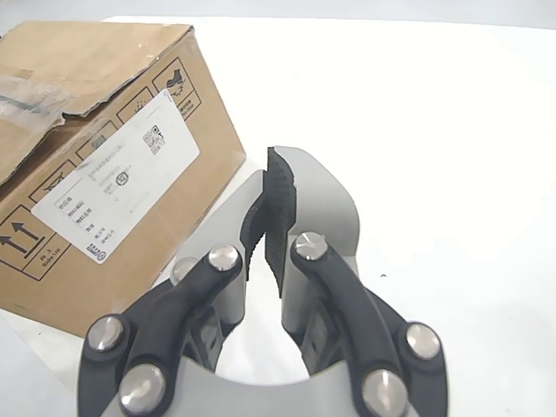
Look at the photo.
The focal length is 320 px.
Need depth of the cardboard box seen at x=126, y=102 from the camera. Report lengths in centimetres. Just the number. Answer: 23
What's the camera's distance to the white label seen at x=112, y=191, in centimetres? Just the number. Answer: 24
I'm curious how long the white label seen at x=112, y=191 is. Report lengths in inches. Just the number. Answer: 5
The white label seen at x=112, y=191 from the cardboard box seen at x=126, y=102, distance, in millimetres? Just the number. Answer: 65
